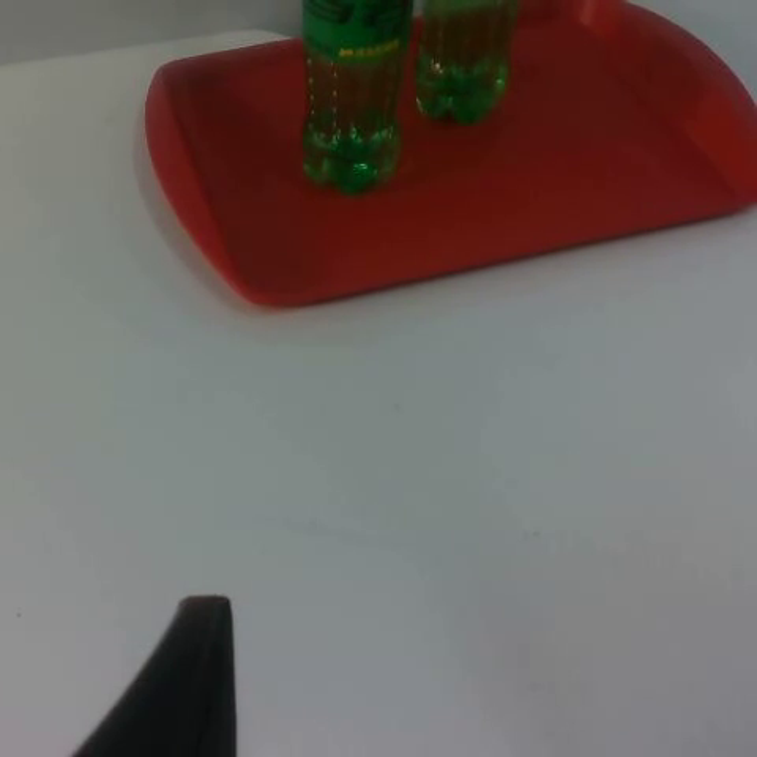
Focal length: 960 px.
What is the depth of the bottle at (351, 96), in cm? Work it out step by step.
Actual span ≈ 5.3 cm
Endpoints: (308, 96), (398, 96)
Span in the image = 398 - 308 = 90 px
Distance from the camera = focal length * actual span / span in the image = 960 * 5.3 / 90 = 56.5 cm
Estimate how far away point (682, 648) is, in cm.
42.0
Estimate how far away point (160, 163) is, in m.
0.616
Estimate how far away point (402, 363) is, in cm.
52.9
